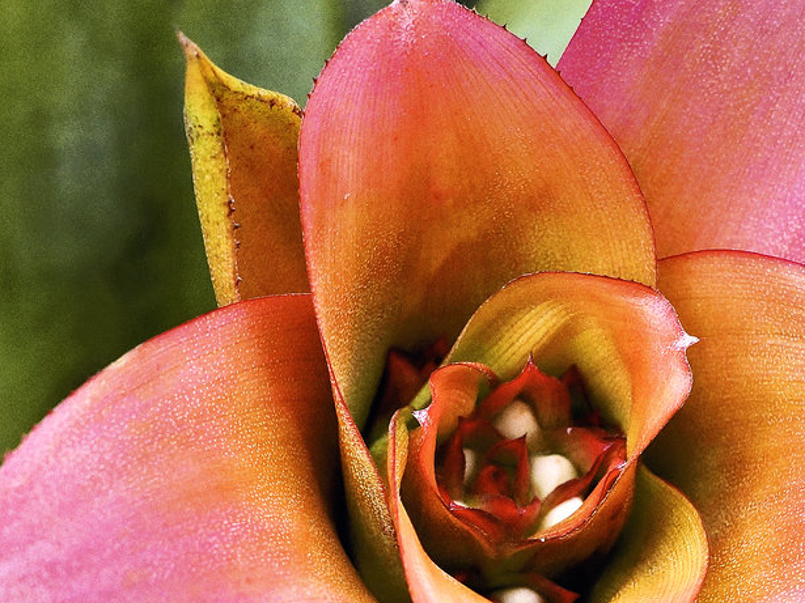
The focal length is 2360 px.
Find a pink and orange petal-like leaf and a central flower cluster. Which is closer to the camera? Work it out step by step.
Pink and orange petal-like leaf: at (185, 518), depth ~ 31.8 cm
Central flower cluster: at (511, 479), depth ~ 36.4 cm
Depths: 31.8 < 36.4
Closer to the camera: pink and orange petal-like leaf
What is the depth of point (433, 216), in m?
0.356
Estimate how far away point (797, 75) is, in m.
0.358
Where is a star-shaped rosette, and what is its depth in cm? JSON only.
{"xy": [563, 430], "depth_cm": 36.5}
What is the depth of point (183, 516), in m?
0.318
